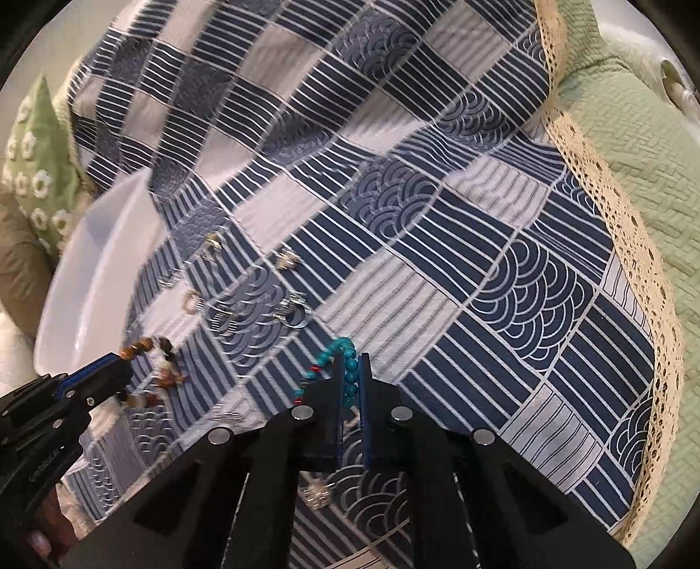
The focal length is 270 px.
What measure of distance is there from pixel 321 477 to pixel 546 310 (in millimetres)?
181

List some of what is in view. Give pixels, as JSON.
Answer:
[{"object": "turquoise bracelet", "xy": [349, 363]}]

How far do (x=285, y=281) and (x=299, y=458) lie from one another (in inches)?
6.22

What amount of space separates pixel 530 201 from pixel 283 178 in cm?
23.9

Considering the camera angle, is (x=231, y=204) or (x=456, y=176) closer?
(x=456, y=176)

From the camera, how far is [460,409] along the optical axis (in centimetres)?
14.2

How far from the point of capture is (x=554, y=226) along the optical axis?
160 mm

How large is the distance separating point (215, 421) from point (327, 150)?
11.17 inches

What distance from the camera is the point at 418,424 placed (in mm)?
72

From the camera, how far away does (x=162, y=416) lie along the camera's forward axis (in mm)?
174

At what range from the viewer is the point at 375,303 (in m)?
0.184

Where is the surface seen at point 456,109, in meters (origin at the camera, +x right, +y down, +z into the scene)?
(0.117, -0.196, 0.227)

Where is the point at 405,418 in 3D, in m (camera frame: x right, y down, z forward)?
(0.018, 0.040, 0.076)

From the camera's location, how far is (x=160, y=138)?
0.855 feet

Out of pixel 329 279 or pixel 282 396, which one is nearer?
pixel 282 396

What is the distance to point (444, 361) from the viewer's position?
0.157 meters

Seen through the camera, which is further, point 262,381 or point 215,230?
point 215,230

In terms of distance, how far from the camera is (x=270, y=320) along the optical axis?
19.5 cm
